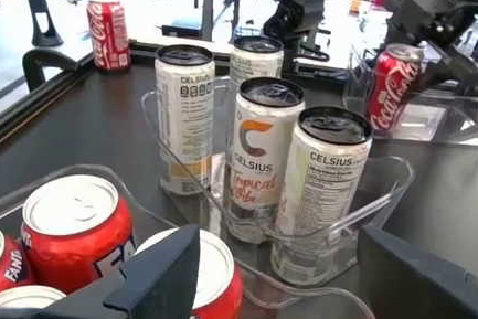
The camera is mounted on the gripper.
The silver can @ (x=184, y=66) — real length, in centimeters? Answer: ~16.0 centimeters
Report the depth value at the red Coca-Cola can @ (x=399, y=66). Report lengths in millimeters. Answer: ~500 millimeters
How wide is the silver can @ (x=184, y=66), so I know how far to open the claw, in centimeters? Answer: ~5.3 centimeters
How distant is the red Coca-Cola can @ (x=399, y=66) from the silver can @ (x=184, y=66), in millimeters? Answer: ~327 millimeters
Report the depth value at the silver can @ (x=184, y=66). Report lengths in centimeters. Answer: ~32.5 centimeters
